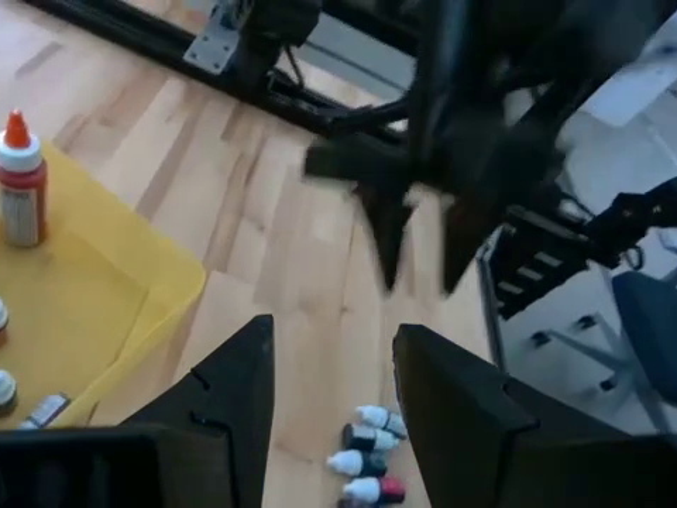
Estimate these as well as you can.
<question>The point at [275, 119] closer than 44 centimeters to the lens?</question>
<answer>no</answer>
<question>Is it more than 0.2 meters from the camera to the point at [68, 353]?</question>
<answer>yes</answer>
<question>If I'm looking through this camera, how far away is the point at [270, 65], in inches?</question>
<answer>22.9</answer>
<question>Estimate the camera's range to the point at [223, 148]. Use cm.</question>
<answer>52.4</answer>
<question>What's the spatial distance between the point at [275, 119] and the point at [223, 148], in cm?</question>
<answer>11.1</answer>
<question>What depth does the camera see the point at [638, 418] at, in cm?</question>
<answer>193.6</answer>
